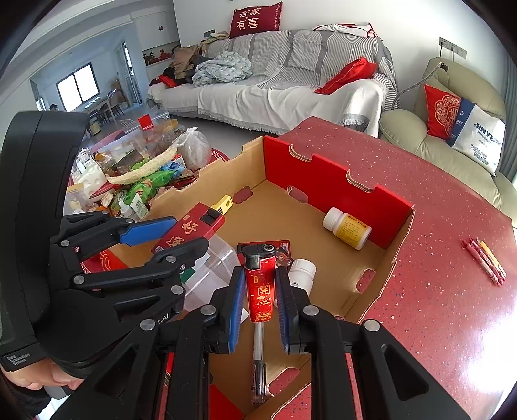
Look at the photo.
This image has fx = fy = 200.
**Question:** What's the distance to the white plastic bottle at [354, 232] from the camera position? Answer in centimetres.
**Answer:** Around 23 centimetres.

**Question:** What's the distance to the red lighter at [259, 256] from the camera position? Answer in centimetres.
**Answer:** Around 11 centimetres.

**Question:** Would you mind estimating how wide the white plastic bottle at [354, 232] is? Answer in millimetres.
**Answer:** Around 33 millimetres.

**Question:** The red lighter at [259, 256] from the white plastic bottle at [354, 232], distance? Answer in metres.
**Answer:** Around 0.17 metres.

